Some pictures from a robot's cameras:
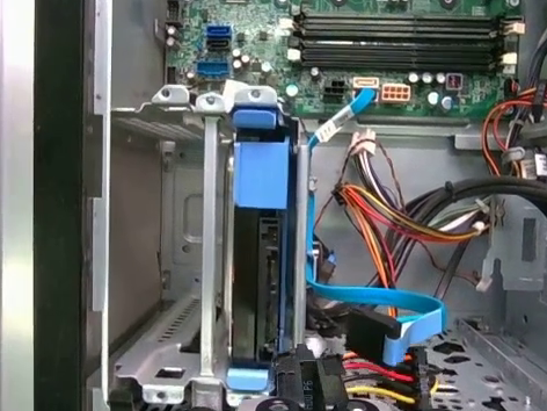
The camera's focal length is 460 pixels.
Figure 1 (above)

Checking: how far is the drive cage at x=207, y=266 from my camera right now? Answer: Roughly 7.6 inches.
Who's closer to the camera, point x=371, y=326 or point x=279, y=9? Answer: Point x=371, y=326 is closer to the camera.
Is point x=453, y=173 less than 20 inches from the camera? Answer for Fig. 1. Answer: yep
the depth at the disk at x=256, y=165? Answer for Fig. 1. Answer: The disk at x=256, y=165 sits about 7.4 inches away.
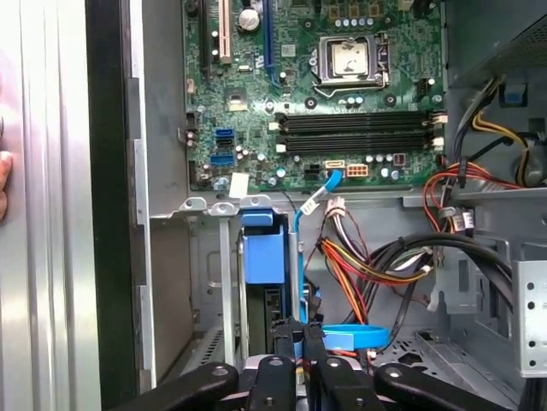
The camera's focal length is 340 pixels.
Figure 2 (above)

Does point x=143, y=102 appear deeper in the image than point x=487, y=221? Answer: nope
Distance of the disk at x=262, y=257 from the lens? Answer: That's 7.3 inches.
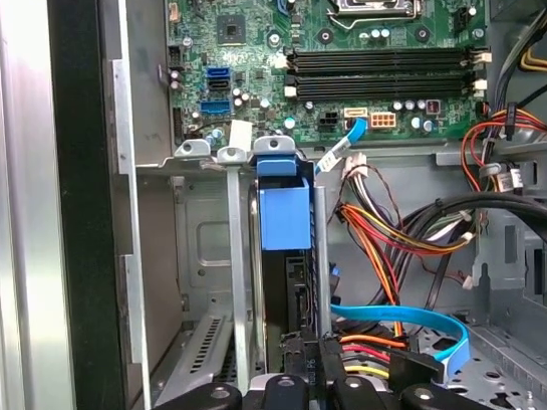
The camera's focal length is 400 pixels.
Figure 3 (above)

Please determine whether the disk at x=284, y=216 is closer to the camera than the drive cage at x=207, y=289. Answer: yep
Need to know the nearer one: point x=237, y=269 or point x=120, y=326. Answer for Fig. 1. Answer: Point x=237, y=269 is nearer the lens.
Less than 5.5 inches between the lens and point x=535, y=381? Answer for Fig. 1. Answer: nope
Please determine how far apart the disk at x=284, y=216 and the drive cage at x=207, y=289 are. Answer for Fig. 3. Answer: Roughly 7.2 inches.
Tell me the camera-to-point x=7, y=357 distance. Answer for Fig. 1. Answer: 14.4 inches from the camera.
